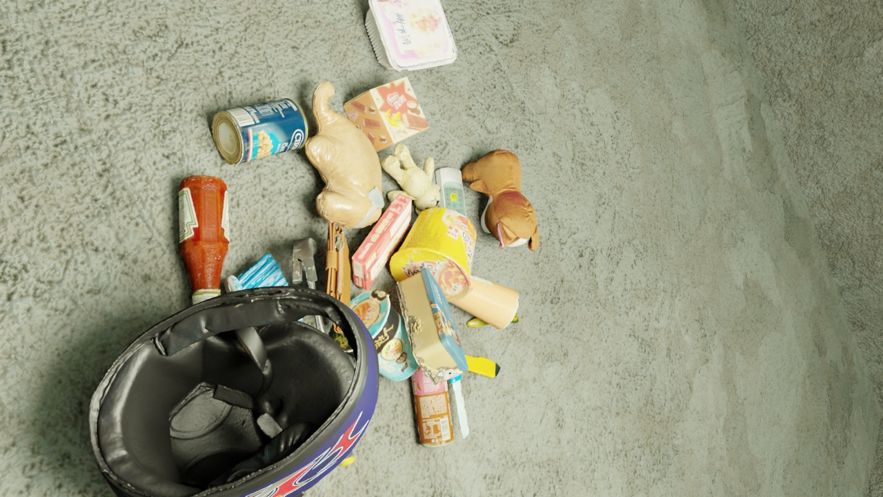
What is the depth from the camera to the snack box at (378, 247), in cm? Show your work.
Edge pixels: (411, 198), (354, 284)
True span across the line of sight ≈ 16.7 cm
Apparent span = sqrt((411 - 354)^2 + (284 - 198)^2) = 103 px
Focal length ≈ 630 px
Depth = focal length * true span / apparent span = 630 * 16.7 / 103 = 102.1 cm
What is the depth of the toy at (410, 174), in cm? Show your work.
Edge pixels: (396, 144), (437, 206)
True span across the line of sight ≈ 12.5 cm
Apparent span = sqrt((437 - 396)^2 + (206 - 144)^2) = 74 px
Depth = focal length * true span / apparent span = 630 * 12.5 / 74 = 106.4 cm
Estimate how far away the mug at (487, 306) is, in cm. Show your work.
Edge pixels: (449, 298), (503, 328)
True span across the line of sight ≈ 11.1 cm
Apparent span = sqrt((503 - 449)^2 + (328 - 298)^2) = 62 px
Depth = focal length * true span / apparent span = 630 * 11.1 / 62 = 112.8 cm
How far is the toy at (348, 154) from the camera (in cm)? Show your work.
Edge pixels: (327, 81), (357, 228)
True span across the line of sight ≈ 23.2 cm
Apparent span = sqrt((357 - 327)^2 + (228 - 81)^2) = 150 px
Depth = focal length * true span / apparent span = 630 * 23.2 / 150 = 97.4 cm
